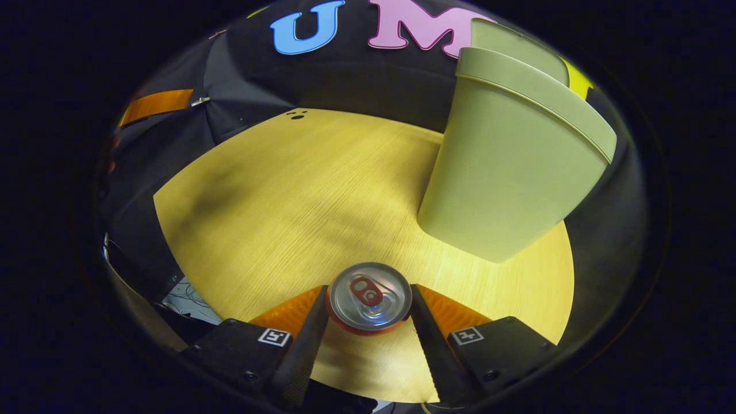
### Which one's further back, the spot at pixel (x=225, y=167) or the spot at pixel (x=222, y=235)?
the spot at pixel (x=225, y=167)

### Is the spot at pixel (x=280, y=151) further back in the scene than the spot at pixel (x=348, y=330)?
yep

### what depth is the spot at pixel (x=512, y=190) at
14.5 centimeters

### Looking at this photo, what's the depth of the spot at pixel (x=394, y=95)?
47.5 centimeters

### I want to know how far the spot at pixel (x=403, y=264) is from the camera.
23.4 centimeters

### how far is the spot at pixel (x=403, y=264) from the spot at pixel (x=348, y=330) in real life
14.5 centimeters

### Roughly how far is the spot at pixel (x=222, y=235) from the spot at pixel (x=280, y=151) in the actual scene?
28.9 centimeters

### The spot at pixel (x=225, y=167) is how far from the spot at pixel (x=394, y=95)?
56.3 centimeters

